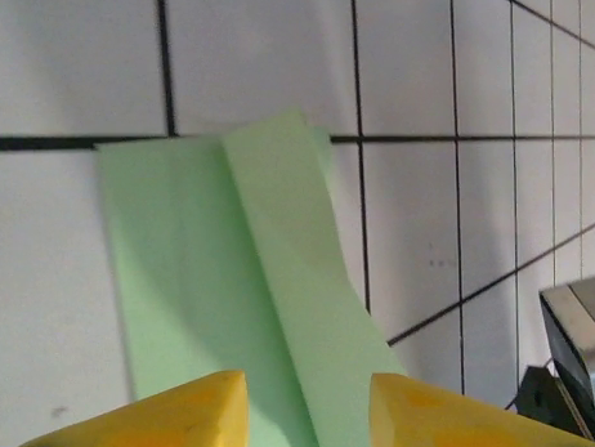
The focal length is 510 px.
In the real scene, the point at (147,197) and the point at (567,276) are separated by 18 in, point to point.
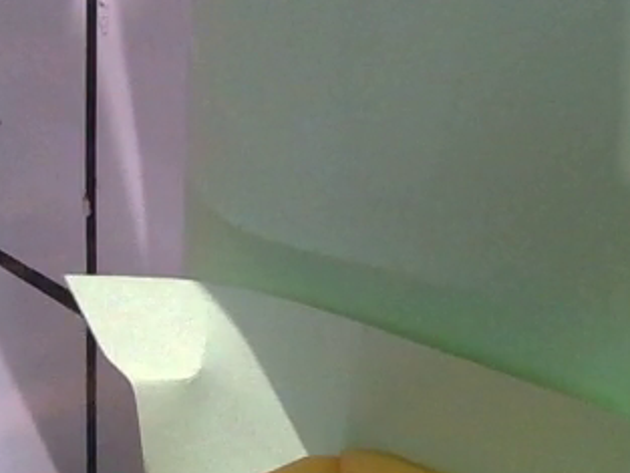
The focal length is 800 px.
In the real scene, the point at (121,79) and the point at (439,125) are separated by 3 in, point to point.
